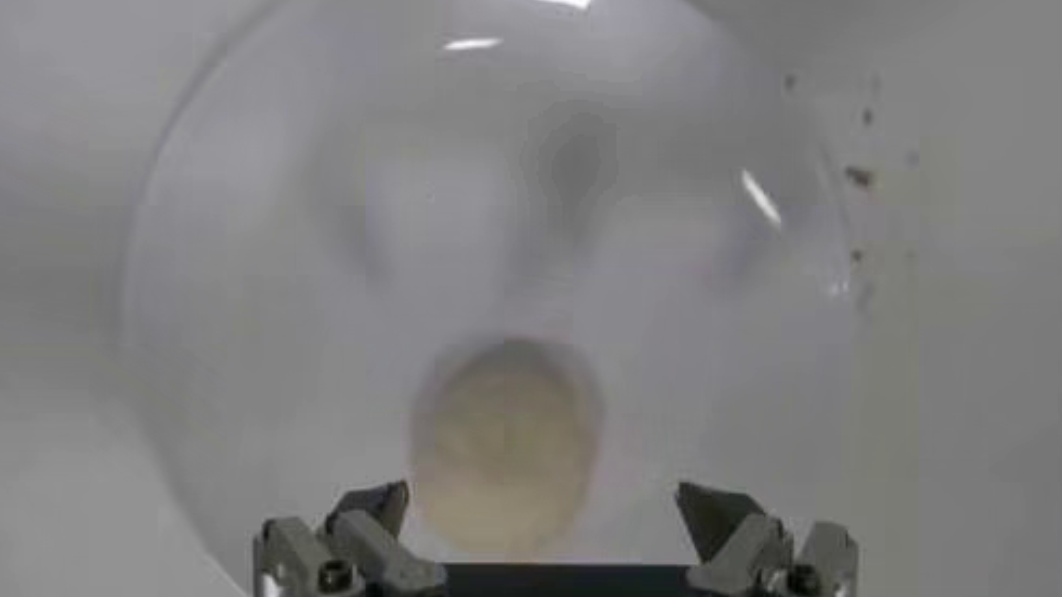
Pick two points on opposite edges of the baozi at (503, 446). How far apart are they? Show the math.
Real size ~ 8.5 cm
Opposite edges: (414, 446), (598, 446)
Size in the image = 598 - 414 = 184 px
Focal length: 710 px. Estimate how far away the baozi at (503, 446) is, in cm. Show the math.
Distance = focal length * real size / size in the image = 710 * 8.5 / 184 = 32.8 cm
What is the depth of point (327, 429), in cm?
31.6
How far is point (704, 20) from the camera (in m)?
0.310
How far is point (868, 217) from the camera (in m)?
0.350
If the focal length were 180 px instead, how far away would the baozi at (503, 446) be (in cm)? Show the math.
Distance = focal length * real size / size in the image = 180 * 8.5 / 184 = 8.3 cm
